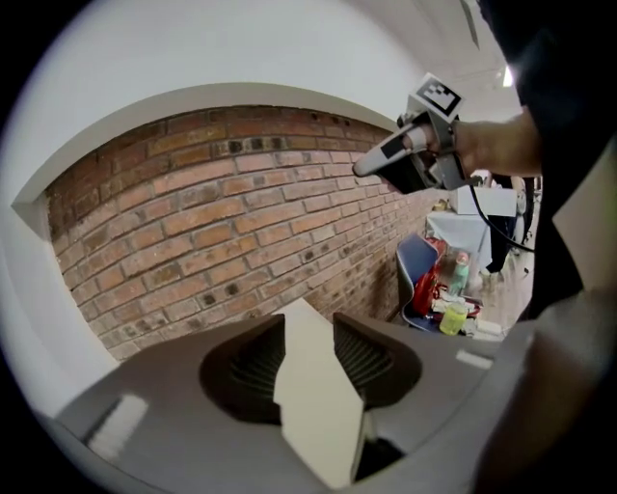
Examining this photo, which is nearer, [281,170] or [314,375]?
[314,375]

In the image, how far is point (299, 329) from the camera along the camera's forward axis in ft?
1.415

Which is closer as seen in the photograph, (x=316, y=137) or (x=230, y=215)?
(x=230, y=215)

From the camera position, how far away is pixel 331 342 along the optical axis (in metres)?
0.379

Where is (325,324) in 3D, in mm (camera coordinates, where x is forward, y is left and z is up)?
(433, -48, -258)

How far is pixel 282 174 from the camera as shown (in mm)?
448

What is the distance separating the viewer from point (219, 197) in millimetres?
361

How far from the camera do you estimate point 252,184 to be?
40.4 centimetres

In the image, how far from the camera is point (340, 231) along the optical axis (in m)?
0.620

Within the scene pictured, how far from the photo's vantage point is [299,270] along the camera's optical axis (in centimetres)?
53.8

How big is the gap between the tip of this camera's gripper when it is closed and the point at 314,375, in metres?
0.345

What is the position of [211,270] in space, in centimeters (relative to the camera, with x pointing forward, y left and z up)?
(37.5, 29.1, -7.5)

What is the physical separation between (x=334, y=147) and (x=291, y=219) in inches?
14.41

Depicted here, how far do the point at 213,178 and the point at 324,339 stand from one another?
0.568 m

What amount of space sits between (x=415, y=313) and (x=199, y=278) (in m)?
0.958

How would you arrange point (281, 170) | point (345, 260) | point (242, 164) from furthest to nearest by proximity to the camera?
1. point (345, 260)
2. point (281, 170)
3. point (242, 164)

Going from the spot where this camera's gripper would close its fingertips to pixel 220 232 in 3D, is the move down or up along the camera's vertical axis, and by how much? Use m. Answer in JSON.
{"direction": "up", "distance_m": 0.092}

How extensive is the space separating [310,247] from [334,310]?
357 mm

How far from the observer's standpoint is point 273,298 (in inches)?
19.49

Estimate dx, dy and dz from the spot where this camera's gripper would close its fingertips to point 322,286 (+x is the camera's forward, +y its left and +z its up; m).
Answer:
(0.500, -0.044, -0.123)

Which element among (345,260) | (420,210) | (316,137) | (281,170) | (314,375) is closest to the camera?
(314,375)

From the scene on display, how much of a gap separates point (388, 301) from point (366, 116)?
118.3 cm

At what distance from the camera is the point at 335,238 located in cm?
61.1

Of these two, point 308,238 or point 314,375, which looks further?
point 308,238

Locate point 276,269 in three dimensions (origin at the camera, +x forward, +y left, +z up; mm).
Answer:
(486, 118, -84)

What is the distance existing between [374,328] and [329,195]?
1.817ft

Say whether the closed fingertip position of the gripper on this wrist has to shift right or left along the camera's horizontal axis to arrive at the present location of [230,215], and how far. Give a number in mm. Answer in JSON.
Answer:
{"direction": "left", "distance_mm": 240}
